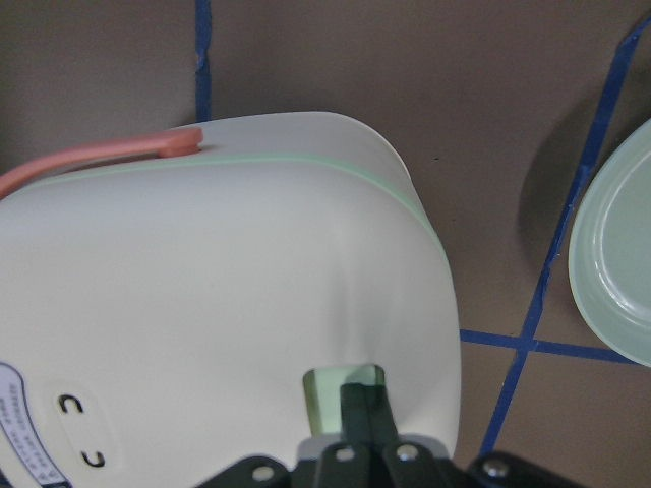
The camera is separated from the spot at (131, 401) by 156 mm.
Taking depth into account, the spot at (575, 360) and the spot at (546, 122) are 184 mm apart.
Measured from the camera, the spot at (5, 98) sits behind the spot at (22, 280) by 169 mm.
